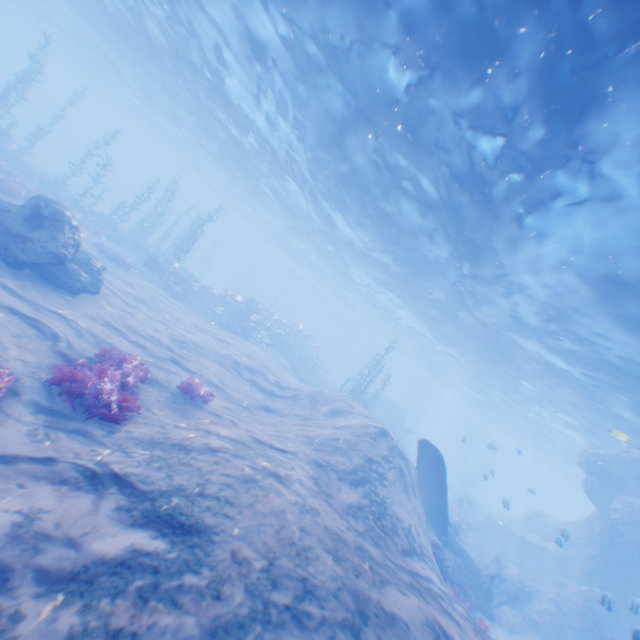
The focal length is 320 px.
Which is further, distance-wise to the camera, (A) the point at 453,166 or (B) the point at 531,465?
(B) the point at 531,465

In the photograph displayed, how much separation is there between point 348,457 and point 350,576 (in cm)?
493

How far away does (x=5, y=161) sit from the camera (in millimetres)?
22094

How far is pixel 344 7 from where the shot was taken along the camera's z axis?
32.4 ft

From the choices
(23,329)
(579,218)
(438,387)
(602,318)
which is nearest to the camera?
(23,329)

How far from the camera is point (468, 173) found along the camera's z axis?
12.1 m

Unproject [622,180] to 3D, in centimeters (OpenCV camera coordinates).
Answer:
(811, -374, 858)

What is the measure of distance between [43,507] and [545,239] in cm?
1554

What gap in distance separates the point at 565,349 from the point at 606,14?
1624 centimetres

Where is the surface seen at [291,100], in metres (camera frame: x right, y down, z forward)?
(-1.42, -10.95, 15.97)

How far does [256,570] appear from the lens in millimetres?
4184

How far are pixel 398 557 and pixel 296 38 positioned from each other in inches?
669

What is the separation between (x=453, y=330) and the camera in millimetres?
28594

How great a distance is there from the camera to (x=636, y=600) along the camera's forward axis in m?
9.59

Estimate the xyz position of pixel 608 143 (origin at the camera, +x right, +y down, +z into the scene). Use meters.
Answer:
(7.28, -4.45, 8.07)

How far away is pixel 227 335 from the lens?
20938mm

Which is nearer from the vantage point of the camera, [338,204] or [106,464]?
[106,464]

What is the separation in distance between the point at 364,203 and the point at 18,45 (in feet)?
311

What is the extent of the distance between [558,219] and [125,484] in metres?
14.1

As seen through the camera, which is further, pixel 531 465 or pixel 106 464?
pixel 531 465

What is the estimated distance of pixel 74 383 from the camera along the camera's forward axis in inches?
257

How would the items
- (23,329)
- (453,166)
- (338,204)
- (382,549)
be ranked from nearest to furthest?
(382,549)
(23,329)
(453,166)
(338,204)

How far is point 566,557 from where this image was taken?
2066 cm
